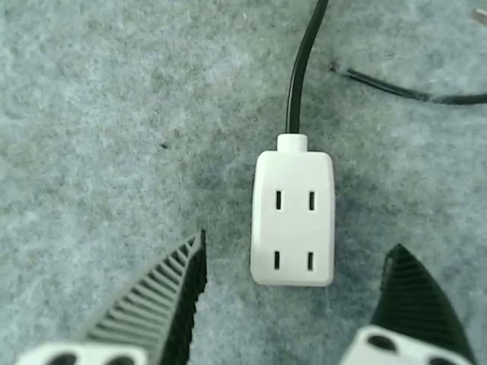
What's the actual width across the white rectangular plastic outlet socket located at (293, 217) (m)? approx. 0.028 m
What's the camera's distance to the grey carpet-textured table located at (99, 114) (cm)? approx. 14.7 cm
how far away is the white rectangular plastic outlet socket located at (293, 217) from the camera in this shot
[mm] approx. 117 mm
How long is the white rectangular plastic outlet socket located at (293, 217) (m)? approx. 0.052 m
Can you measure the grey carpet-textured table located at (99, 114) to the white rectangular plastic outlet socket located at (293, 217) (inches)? approx. 3.7 in
